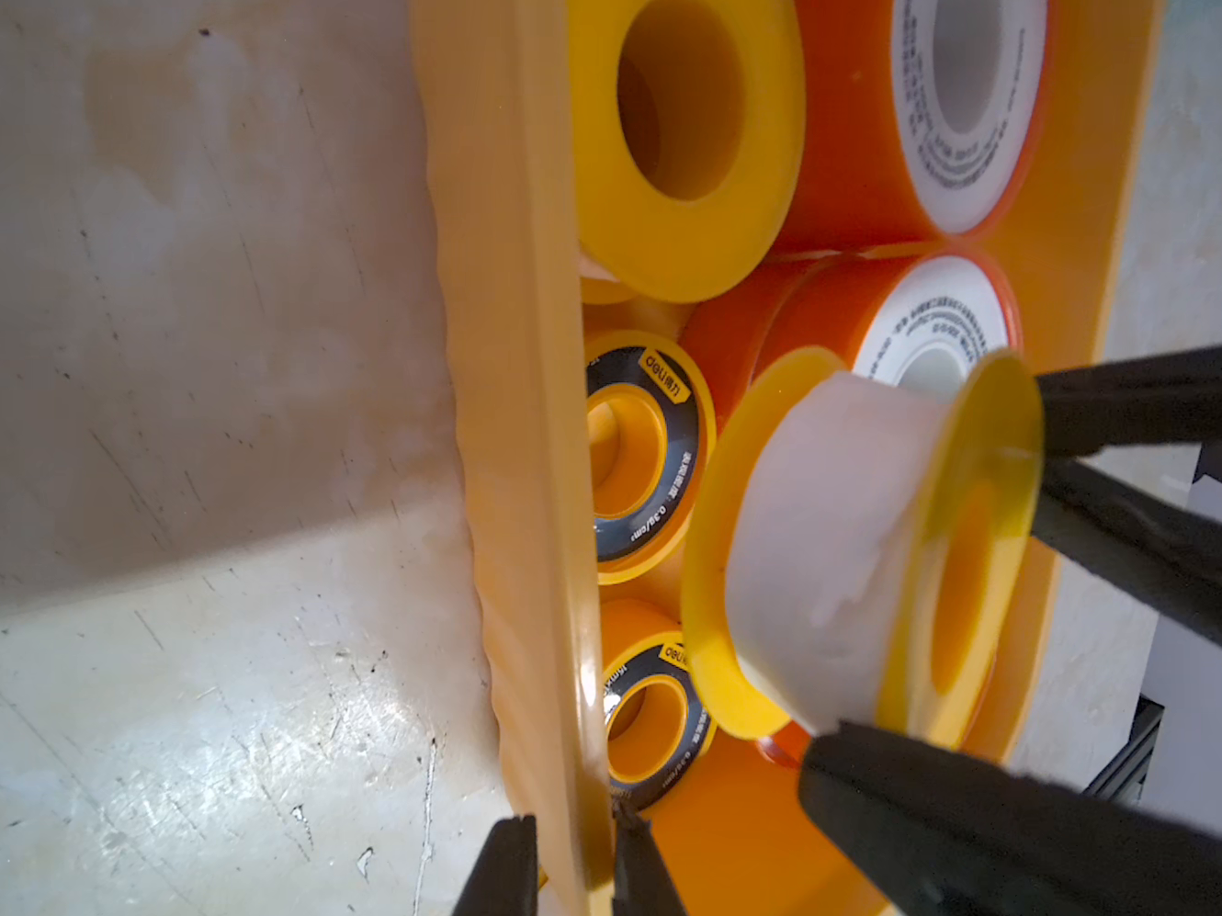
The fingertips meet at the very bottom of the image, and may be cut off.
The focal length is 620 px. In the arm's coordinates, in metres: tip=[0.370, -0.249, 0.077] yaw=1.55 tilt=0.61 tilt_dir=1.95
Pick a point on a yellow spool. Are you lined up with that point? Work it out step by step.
Yellow spool: pixel (986, 466)
Where the gripper would land, going straight down: (560, 860)
Offset right in the picture ≈ 0.052 m
Offset up in the picture ≈ 0.057 m
Picture right, in the arm's axes = (cos(yaw), sin(yaw)) = (cos(1.55), sin(1.55)) = (0.021, 1.000)
Picture up, in the arm's axes = (-sin(yaw), cos(yaw)) = (-1.000, 0.021)
Move = offset right × picture right + offset up × picture up = 0.052 × (0.021, 1.000) + 0.057 × (-1.000, 0.021) = (-0.056, 0.053) m
New position = tip + move = (0.370, -0.249) + (-0.056, 0.053) = (0.314, -0.196) m
Length of the move = √((-0.056)² + 0.053²) = 0.077 m
Lined up (within 0.02 m)? 0.077 ≥ 0.02, so no
